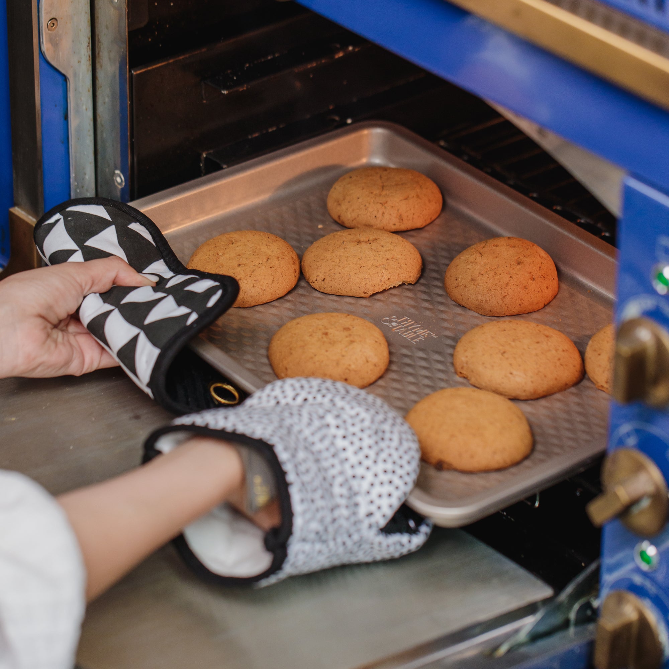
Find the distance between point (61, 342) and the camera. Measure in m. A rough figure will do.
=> 1.05 meters
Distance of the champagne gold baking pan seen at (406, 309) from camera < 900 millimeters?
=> nope
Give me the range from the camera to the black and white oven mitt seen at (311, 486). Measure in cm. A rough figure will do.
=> 86 centimeters
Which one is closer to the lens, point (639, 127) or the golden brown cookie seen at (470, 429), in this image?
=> point (639, 127)
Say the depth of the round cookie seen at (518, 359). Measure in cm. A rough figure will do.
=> 106 centimeters
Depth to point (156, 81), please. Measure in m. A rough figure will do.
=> 1.18 meters
